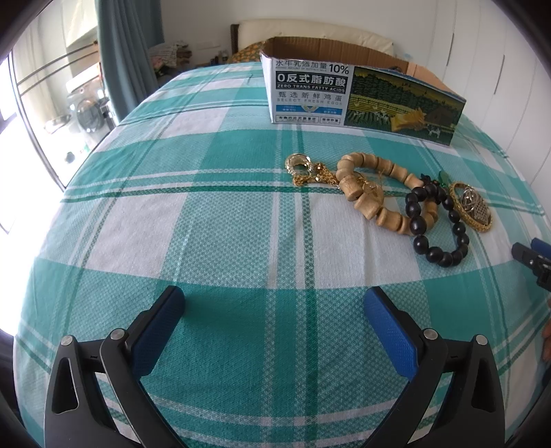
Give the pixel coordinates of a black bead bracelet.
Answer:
(437, 224)

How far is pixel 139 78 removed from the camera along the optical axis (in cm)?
106.1

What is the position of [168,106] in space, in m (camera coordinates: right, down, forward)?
(-0.178, -0.206, 0.285)

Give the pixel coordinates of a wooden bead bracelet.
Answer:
(374, 192)

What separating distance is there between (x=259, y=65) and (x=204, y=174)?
1.619 feet

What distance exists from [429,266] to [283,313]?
107 mm

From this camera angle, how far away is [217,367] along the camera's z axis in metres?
0.088

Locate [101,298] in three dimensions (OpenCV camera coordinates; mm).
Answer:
(-117, 48, 103)

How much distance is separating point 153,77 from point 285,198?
1885 mm

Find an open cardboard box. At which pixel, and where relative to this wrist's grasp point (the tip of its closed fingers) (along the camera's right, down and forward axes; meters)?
[358,93], offset (0.093, -0.183, 0.056)

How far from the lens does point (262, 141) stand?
0.202m

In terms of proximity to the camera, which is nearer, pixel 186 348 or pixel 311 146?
pixel 186 348

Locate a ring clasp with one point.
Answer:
[304, 169]

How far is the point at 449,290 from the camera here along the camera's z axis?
106 mm

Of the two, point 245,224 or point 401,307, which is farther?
point 245,224

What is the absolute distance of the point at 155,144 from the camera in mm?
209

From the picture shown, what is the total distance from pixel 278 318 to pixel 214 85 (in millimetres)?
421

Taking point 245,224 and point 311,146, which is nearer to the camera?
point 245,224

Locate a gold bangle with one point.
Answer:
[471,206]

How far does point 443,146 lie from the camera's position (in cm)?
22.4

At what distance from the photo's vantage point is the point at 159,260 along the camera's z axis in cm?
12.3

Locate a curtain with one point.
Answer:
[120, 51]

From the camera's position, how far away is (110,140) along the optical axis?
234 mm
